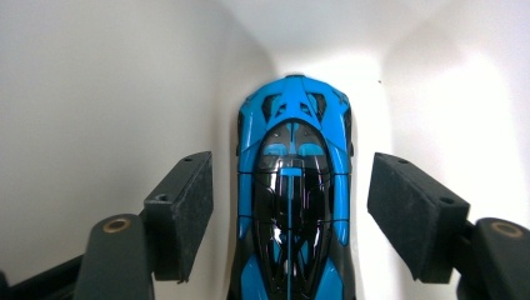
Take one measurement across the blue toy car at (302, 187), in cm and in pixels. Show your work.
True size ≈ 6.2 cm
Opposite edges: (239, 187), (349, 187)
Size in the image = 349 - 239 = 110 px
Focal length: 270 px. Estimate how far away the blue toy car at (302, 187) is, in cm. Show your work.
Depth = focal length * true size / size in the image = 270 * 6.2 / 110 = 15.2 cm
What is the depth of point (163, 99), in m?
0.203
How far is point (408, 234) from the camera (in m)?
0.082
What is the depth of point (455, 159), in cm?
16.5
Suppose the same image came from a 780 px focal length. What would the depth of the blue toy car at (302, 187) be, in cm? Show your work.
Depth = focal length * true size / size in the image = 780 * 6.2 / 110 = 44.0 cm
